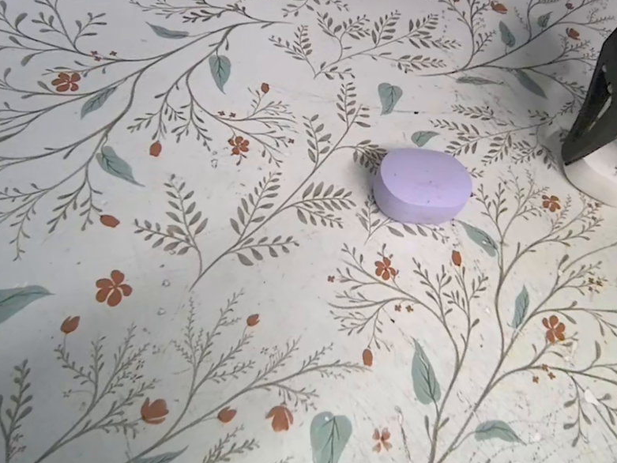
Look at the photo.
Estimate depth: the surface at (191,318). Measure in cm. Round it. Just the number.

28

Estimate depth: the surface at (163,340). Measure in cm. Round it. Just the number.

27

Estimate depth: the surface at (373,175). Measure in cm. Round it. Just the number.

34

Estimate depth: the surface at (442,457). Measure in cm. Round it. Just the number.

26

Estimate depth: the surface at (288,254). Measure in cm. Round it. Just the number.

30

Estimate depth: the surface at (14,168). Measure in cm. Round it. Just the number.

30

